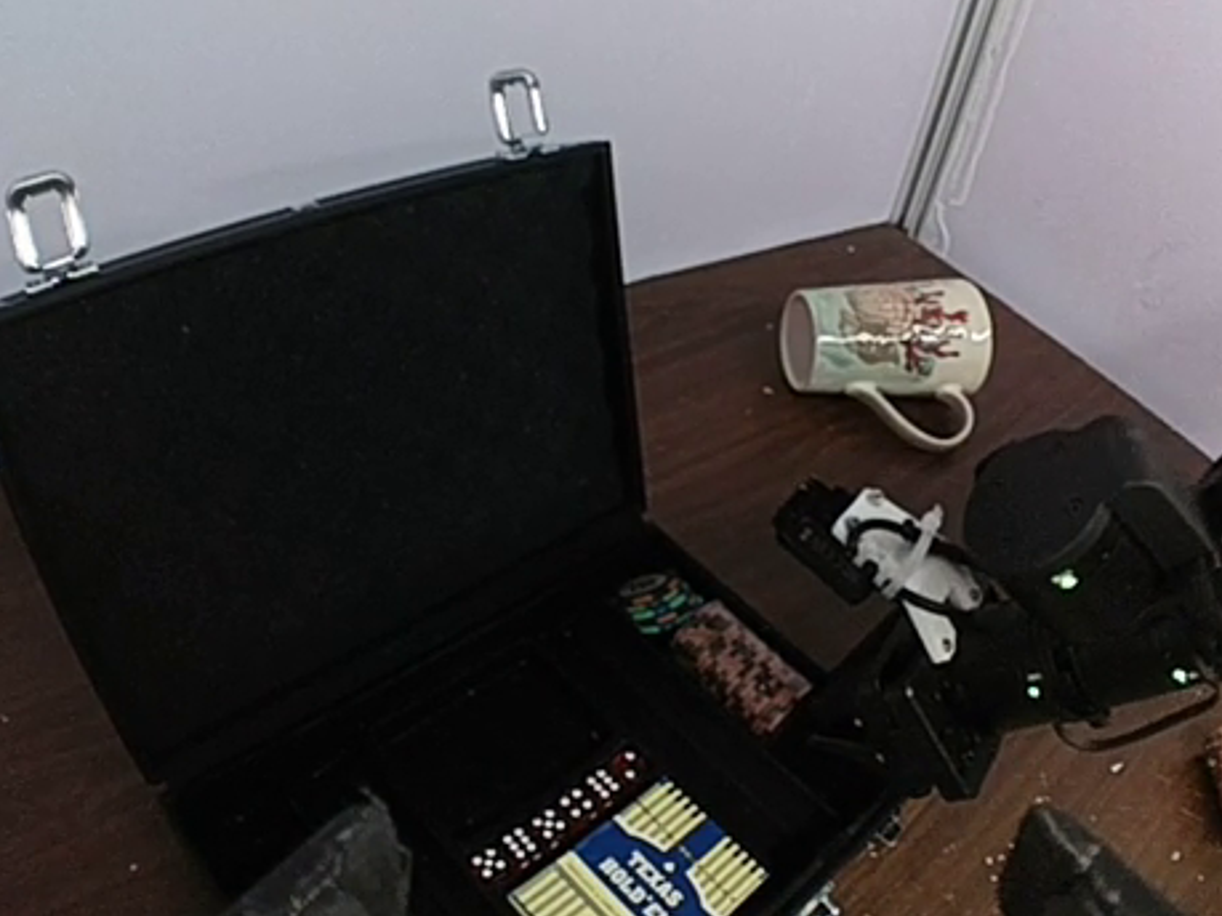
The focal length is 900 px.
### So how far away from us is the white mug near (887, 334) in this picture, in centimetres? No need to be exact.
62

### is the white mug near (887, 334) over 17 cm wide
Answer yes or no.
no

